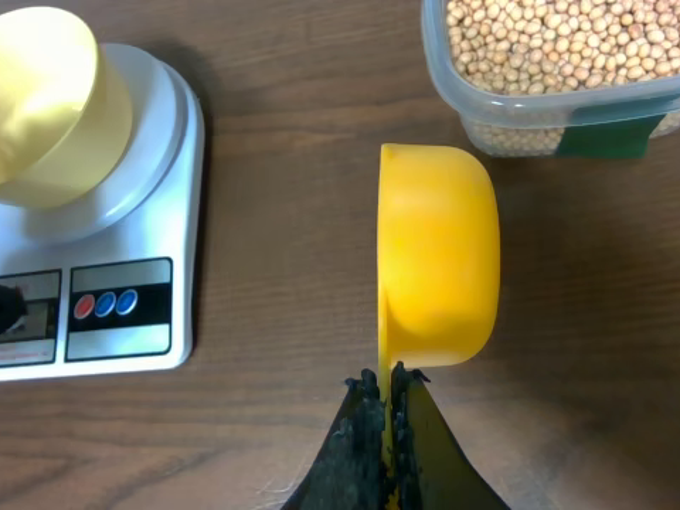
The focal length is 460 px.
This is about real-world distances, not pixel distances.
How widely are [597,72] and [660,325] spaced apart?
0.421 feet

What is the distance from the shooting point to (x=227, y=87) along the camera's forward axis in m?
0.336

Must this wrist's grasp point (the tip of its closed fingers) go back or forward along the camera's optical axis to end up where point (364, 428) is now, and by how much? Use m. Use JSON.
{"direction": "back", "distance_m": 0.018}

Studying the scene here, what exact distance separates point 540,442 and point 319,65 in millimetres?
271

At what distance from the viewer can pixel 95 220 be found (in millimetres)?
283

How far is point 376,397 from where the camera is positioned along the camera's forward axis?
89 millimetres

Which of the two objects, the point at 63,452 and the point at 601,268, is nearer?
the point at 601,268

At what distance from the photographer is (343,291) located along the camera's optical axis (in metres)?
0.262

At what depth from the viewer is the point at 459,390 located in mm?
229

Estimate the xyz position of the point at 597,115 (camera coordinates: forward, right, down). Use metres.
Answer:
(0.187, 0.110, -0.060)

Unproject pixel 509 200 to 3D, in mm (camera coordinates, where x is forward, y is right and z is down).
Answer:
(256, 97, -31)

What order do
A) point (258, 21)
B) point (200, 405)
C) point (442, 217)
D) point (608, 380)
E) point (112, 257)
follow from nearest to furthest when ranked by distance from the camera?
point (442, 217)
point (608, 380)
point (200, 405)
point (112, 257)
point (258, 21)

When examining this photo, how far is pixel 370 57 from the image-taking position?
0.314 m

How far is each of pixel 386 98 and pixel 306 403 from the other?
195mm

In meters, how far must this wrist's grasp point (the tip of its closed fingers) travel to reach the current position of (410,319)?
0.023

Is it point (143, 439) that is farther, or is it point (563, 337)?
point (143, 439)

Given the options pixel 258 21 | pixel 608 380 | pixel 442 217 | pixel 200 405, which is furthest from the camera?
pixel 258 21

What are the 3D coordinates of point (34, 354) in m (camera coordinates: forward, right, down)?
(0.281, -0.178, 0.058)

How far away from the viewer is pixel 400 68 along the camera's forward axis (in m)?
0.305

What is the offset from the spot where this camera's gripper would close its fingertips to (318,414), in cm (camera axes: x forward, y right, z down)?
(14.8, -1.8, 4.9)

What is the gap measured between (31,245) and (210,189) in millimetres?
114

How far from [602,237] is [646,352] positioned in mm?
62

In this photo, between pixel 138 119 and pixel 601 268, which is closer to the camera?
pixel 601 268

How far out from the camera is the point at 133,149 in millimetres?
284

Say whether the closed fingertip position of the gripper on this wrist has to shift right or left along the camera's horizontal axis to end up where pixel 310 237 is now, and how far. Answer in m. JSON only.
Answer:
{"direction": "left", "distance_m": 0.024}

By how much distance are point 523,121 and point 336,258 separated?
12.6cm

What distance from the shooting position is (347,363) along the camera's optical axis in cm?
24.8
